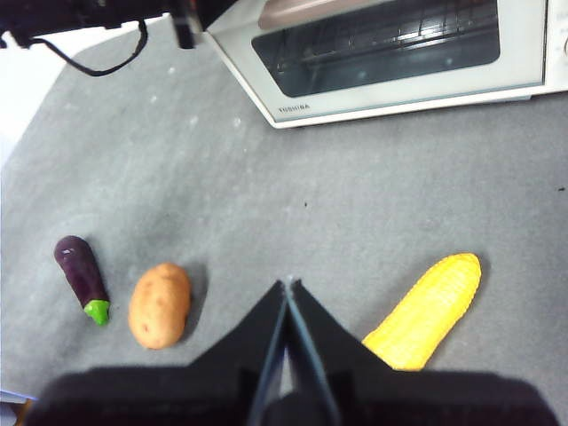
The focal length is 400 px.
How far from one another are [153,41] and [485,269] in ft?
2.630

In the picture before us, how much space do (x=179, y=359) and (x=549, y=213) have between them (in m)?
0.388

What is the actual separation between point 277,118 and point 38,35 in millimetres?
259

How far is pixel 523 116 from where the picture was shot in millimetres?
399

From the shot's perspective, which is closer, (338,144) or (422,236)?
(422,236)

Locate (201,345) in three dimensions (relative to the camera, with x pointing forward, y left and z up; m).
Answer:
(0.430, 0.096, -0.144)

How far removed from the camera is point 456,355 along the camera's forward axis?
32.1 cm

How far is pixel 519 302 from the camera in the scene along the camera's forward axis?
1.051 ft

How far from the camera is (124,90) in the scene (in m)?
0.802

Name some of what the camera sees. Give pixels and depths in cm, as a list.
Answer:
- bumpy yellow corn cob (426, 311): 30.6 cm
- cream Toshiba oven (390, 53): 37.8 cm
- orange-brown potato (161, 304): 42.1 cm

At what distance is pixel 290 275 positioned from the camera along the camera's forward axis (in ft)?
1.357

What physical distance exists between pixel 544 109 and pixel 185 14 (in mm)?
346

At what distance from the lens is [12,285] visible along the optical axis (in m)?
0.640

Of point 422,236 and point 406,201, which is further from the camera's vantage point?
point 406,201

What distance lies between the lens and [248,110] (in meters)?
0.599

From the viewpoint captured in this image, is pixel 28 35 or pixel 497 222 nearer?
pixel 28 35

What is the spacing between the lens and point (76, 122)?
82.4 cm

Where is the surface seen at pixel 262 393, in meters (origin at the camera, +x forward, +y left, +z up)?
(0.080, 0.006, -0.036)
